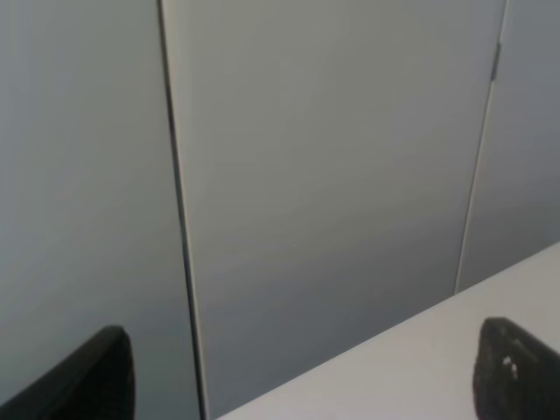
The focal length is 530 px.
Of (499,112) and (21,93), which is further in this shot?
(499,112)

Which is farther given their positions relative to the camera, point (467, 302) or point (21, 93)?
point (467, 302)

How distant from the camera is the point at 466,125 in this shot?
63.1 cm

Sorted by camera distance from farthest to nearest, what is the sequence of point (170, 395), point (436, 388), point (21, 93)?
1. point (170, 395)
2. point (436, 388)
3. point (21, 93)

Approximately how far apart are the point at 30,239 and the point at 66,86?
136 mm

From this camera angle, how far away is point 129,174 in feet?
1.565

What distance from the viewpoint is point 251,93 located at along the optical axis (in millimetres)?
495

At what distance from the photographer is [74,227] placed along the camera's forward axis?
473 millimetres

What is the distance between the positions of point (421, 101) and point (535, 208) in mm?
289

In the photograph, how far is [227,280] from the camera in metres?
0.578

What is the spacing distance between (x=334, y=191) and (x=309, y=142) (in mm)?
72

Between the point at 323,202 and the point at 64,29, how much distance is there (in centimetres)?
30.9

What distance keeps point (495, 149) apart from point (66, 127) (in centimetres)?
49.8

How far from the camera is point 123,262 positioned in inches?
20.20

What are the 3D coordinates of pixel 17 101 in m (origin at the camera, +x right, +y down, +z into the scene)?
(-0.199, -0.080, 0.409)

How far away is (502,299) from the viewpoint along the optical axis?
61.0 centimetres

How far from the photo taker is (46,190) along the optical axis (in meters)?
0.448

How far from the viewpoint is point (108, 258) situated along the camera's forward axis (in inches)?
19.80

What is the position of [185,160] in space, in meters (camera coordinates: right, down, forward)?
(-0.087, -0.043, 0.495)

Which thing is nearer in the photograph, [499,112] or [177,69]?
[177,69]

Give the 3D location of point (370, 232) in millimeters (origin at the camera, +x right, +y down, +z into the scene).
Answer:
(111, 30, 641)

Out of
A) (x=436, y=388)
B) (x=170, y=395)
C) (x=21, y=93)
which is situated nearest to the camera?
(x=21, y=93)

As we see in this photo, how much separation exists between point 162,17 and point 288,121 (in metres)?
0.154
